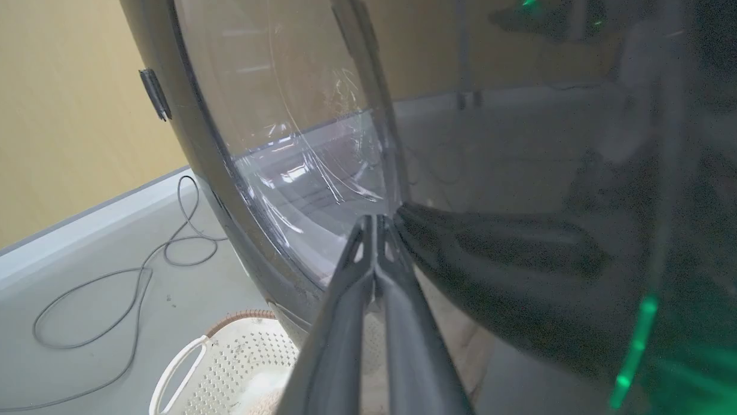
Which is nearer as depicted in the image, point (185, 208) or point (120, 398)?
point (120, 398)

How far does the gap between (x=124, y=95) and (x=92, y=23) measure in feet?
0.625

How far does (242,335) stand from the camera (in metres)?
0.491

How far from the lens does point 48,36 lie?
2.115ft

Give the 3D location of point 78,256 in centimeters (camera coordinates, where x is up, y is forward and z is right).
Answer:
(-14.5, 82.0, -85.0)

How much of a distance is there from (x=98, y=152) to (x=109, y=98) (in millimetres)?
160

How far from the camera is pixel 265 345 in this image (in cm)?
51.6

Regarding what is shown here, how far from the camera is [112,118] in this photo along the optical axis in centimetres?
82.2

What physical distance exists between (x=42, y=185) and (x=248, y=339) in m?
0.770

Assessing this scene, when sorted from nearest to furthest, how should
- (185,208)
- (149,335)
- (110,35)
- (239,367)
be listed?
(239,367) → (149,335) → (110,35) → (185,208)

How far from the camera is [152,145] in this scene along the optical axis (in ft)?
3.072

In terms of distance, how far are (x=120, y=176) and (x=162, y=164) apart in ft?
0.419

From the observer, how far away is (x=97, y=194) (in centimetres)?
85.9

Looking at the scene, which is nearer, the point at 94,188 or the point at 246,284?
the point at 246,284

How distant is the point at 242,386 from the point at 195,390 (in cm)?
11.2

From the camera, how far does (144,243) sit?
853 millimetres

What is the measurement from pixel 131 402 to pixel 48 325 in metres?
0.351

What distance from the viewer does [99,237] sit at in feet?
2.889

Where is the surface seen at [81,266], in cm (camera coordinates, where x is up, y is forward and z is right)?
(-16.8, 79.1, -81.1)

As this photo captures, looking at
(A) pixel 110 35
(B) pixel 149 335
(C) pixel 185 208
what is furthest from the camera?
(C) pixel 185 208

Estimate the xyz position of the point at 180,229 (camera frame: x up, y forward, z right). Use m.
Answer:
(-0.068, 0.896, -0.582)

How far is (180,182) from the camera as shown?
104.5 centimetres
